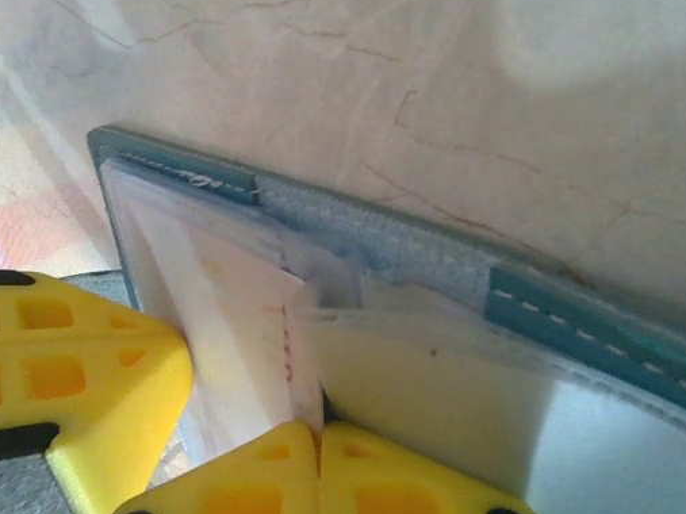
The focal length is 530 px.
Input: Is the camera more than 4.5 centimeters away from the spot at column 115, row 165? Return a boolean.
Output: True
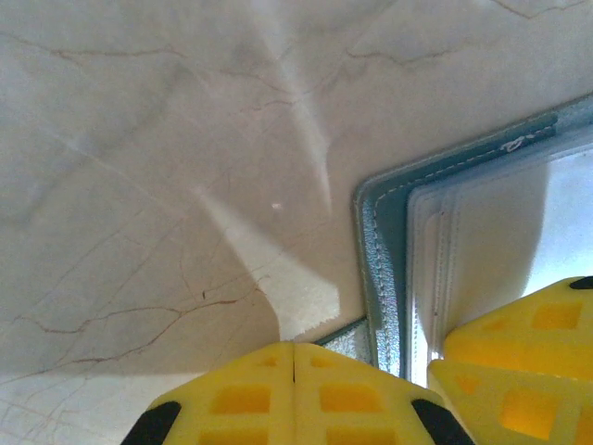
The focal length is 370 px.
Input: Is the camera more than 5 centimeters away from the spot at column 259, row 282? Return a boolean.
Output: True
